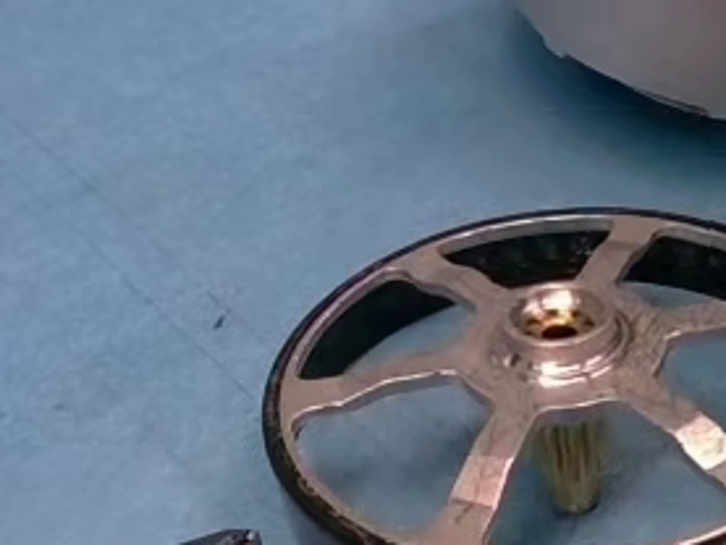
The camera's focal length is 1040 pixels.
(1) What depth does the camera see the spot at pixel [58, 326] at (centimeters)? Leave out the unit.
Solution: 18.3
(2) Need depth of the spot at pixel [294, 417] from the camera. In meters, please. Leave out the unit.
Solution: 0.136
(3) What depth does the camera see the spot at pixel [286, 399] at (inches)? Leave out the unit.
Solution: 5.5
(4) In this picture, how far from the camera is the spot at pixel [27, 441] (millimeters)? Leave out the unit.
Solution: 168
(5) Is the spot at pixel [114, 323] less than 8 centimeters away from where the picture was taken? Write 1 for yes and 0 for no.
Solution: 0
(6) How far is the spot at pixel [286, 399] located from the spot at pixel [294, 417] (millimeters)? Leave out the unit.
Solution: 4
